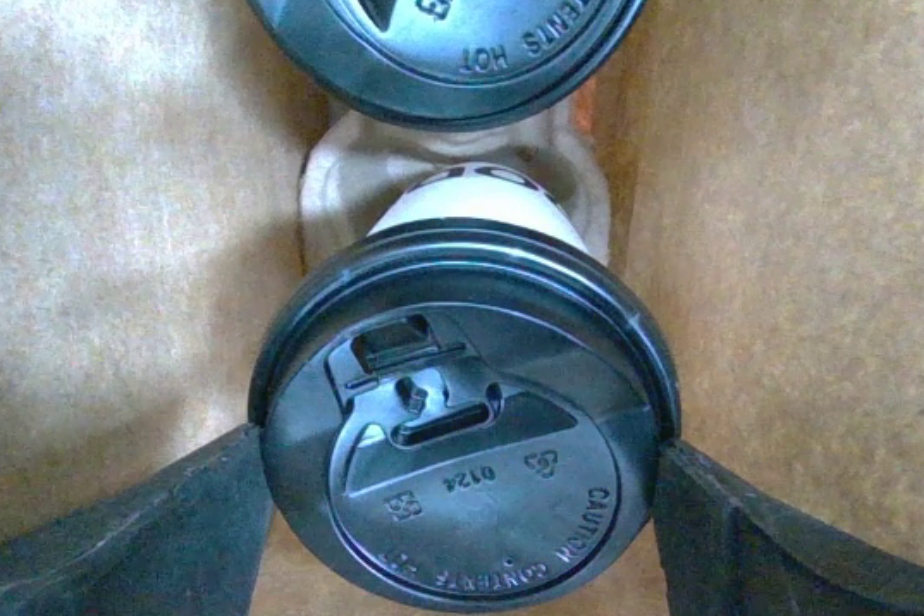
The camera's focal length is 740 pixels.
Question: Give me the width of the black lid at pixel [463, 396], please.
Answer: approximately 7.6 centimetres

